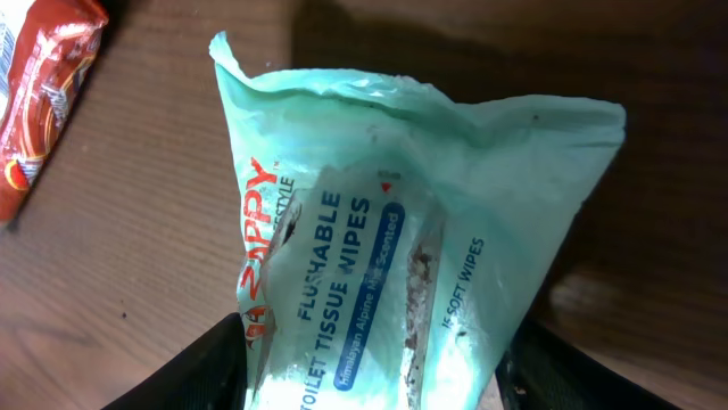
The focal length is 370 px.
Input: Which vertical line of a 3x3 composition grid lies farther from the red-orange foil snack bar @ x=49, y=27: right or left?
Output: right
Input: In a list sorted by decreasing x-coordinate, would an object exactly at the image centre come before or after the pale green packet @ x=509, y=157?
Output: after
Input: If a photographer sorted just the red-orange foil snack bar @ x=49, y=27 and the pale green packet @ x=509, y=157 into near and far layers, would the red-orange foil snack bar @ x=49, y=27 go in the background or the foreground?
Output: the background
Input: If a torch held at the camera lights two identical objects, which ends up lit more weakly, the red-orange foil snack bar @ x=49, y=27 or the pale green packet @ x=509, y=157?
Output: the red-orange foil snack bar
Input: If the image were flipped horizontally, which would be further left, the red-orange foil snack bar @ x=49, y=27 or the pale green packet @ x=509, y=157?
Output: the pale green packet
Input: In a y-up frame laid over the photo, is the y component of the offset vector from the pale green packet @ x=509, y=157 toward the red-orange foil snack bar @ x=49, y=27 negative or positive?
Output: positive
